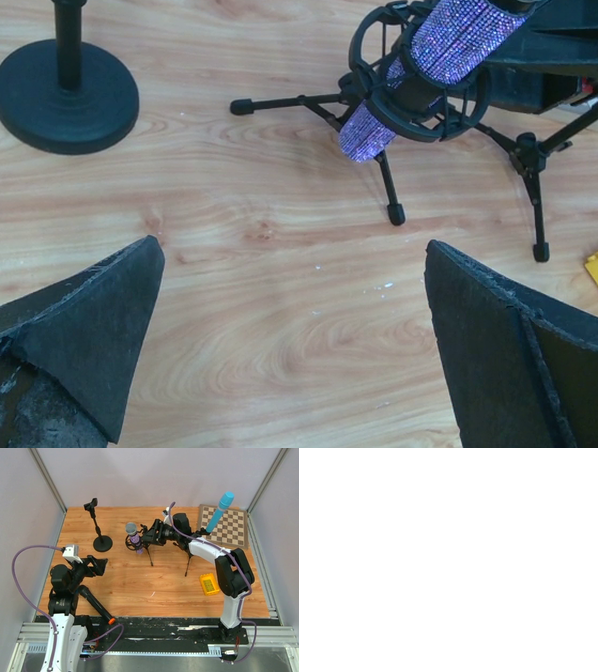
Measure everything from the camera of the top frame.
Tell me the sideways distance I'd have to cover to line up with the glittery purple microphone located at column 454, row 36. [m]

Best guess: 0.087 m right.

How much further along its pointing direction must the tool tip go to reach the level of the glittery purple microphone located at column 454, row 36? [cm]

14.4 cm from the fingertips.

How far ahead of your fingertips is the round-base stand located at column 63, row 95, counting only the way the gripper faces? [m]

Close to 0.211 m.

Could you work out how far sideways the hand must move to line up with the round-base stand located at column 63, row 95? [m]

Estimate: 0.183 m left.

